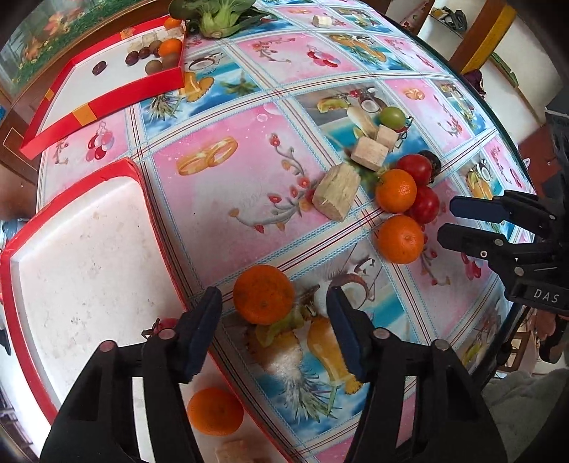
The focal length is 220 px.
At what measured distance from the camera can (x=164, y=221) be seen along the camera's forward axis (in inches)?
5.98

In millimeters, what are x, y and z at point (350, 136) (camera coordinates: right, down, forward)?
(72, -90, 181)

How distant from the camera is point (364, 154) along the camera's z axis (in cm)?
15.6

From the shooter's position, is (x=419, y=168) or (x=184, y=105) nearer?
(x=419, y=168)

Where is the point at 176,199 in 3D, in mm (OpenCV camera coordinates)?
(-75, -26, 157)

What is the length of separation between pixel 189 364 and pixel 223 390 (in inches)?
2.76

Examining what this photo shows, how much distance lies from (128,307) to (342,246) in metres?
0.16

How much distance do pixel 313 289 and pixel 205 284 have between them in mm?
75

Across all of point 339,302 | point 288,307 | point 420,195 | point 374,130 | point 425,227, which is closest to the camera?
point 339,302

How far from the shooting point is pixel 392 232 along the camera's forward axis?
13.3 centimetres

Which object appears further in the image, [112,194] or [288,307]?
[112,194]

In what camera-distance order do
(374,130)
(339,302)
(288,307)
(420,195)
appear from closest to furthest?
(339,302), (288,307), (420,195), (374,130)

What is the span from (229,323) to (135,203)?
0.387ft

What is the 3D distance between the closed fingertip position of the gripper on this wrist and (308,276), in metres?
0.03

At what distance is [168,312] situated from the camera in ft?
0.43

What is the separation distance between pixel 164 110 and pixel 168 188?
9.7cm

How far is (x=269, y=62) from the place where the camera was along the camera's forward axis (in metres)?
0.20

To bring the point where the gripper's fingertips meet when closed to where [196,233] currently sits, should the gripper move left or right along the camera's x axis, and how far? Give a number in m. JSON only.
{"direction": "left", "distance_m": 0.056}

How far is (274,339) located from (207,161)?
0.473ft

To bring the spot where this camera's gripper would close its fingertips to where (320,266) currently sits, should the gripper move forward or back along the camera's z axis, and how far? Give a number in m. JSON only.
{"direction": "forward", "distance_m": 0.020}

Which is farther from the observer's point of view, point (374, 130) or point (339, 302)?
point (374, 130)

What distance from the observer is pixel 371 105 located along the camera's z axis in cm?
19.5

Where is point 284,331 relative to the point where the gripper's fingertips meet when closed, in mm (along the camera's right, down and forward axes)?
(8, 32, 8)

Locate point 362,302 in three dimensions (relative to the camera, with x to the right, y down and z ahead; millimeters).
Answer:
(65, 51, 145)

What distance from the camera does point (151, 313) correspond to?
5.09 inches

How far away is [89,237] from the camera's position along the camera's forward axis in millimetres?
135

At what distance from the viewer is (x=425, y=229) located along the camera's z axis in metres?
0.16
